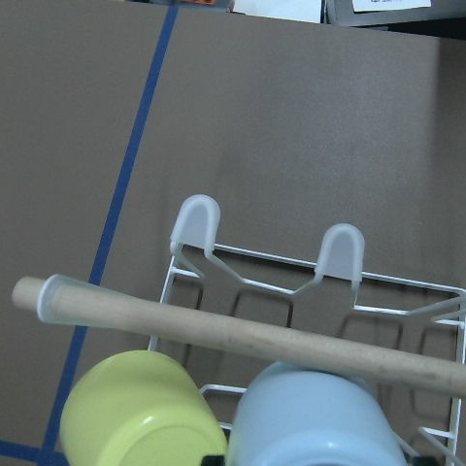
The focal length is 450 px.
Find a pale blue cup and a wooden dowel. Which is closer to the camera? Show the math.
Pale blue cup: pixel (301, 416), depth ≈ 14.7 cm
Wooden dowel: pixel (94, 306), depth ≈ 18.3 cm
Compare the depths: 14.7 < 18.3
Closer to the camera: pale blue cup
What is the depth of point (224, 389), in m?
0.332
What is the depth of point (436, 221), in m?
0.365
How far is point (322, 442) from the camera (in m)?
0.136
